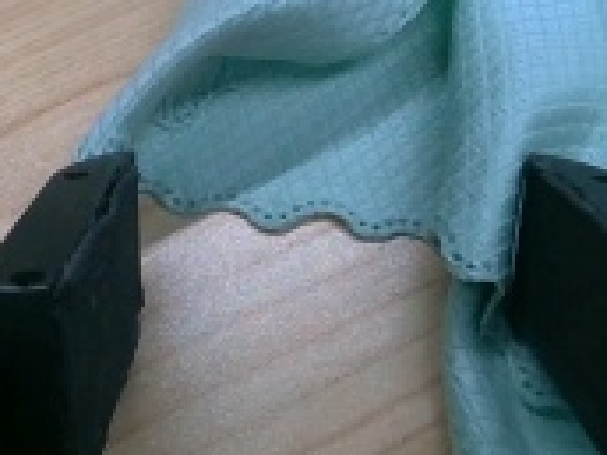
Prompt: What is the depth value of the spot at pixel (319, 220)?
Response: Approx. 10.3 centimeters.

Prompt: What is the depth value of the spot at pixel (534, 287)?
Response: Approx. 8.9 centimeters.

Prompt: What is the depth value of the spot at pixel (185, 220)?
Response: Approx. 10.2 centimeters.

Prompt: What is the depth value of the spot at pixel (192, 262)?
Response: Approx. 11.2 centimeters.

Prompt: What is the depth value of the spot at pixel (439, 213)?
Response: Approx. 9.4 centimeters.

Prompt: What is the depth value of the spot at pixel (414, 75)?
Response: Approx. 10.8 centimeters.

